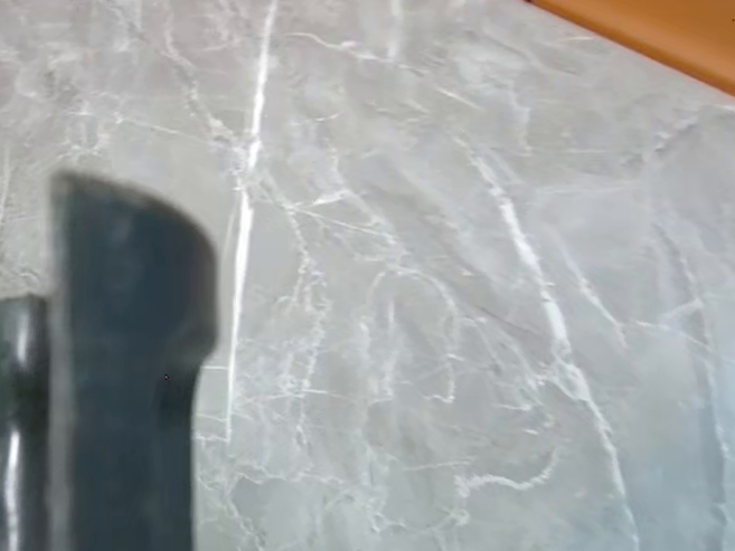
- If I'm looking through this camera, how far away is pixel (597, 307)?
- 36.4 centimetres
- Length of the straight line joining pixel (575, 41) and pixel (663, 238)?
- 14.6 centimetres
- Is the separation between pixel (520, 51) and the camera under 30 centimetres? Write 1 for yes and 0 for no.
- 0
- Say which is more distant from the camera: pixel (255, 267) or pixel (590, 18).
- pixel (590, 18)
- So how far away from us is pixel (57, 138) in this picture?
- 37.9 centimetres
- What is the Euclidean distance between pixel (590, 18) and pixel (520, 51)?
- 8.0 centimetres
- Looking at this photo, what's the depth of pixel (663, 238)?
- 39.8 centimetres
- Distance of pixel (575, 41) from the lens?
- 49.7 centimetres
